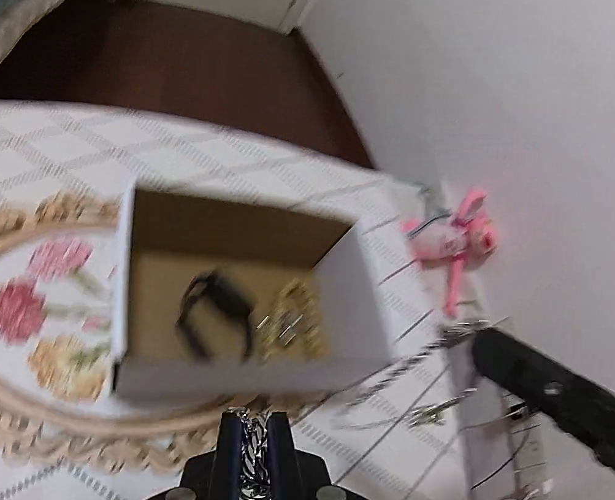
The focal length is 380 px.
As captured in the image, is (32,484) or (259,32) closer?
(32,484)

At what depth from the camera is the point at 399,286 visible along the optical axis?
0.395 metres

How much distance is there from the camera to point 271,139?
1.252 metres

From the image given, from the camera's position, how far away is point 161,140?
0.351 m

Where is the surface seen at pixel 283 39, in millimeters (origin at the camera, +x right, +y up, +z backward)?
(-92, 1260, -1987)

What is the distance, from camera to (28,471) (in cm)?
14.2

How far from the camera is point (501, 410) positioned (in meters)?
0.742

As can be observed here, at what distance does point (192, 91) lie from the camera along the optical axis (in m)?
1.215

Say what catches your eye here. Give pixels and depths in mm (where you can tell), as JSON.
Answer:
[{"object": "gold beaded bracelet", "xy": [296, 325]}, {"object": "open white cardboard box", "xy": [224, 387], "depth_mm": 215}, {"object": "black band", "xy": [214, 325]}, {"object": "chunky silver chain bracelet", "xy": [254, 459]}]

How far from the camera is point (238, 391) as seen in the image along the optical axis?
232 mm

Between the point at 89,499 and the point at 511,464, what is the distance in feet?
2.838

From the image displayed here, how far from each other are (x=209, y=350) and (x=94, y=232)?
129mm

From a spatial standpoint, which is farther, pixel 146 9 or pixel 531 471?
pixel 146 9

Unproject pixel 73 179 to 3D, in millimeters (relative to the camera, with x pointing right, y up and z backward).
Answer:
(-195, 70, -274)

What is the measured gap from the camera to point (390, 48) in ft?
4.190

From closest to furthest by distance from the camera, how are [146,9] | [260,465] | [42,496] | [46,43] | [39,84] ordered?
[260,465]
[42,496]
[39,84]
[46,43]
[146,9]

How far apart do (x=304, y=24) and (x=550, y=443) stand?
2253 millimetres

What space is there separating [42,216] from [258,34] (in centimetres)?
201.7
